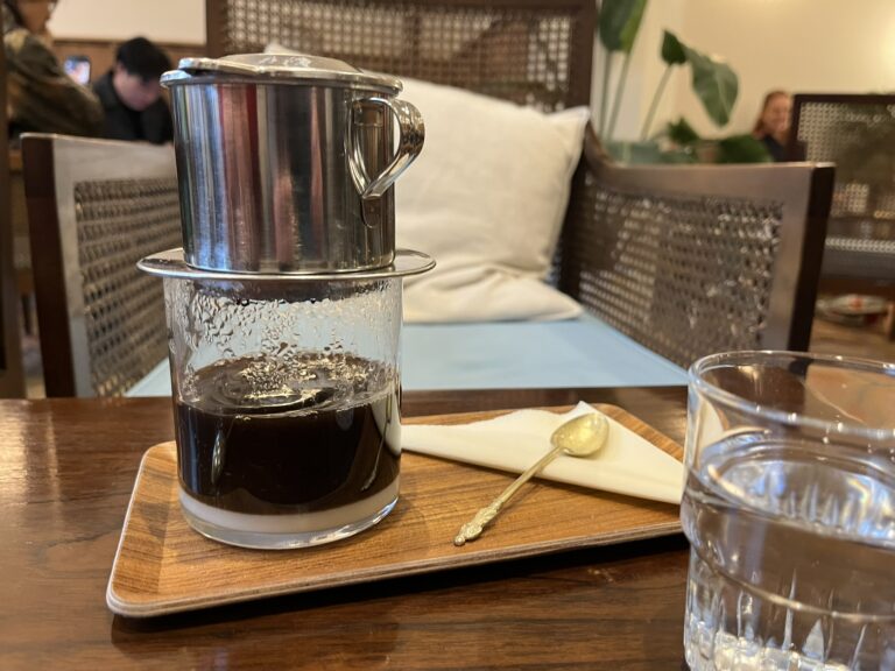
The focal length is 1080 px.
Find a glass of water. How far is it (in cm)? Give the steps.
Pixel: (790, 513)
Edges: (790, 352), (790, 669)
Apparent size = 669 - 352 = 317 px
True size ≈ 8.8 cm
Distance from the camera = focal length * true size / apparent size = 1080 * 8.8 / 317 = 30.0 cm
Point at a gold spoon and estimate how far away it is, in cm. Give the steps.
Pixel: (562, 443)
Edges: (453, 542), (604, 415)
Apparent size = sqrt((604 - 453)^2 + (542 - 415)^2) = 197 px
True size ≈ 7.6 cm
Distance from the camera = focal length * true size / apparent size = 1080 * 7.6 / 197 = 41.7 cm
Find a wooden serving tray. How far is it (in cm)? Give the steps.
Pixel: (376, 550)
Edges: (115, 564), (675, 508)
Apparent size = sqrt((675 - 115)^2 + (564 - 508)^2) = 563 px
True size ≈ 18.5 cm
Distance from the camera = focal length * true size / apparent size = 1080 * 18.5 / 563 = 35.5 cm
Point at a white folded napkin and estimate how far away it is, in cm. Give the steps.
Pixel: (534, 442)
Edges: (401, 428), (683, 474)
Apparent size = sqrt((683 - 401)^2 + (474 - 428)^2) = 286 px
True size ≈ 10.9 cm
Distance from the camera = focal length * true size / apparent size = 1080 * 10.9 / 286 = 41.2 cm
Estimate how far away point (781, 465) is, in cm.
30.2
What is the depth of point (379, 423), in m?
0.360
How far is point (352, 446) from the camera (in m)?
0.351
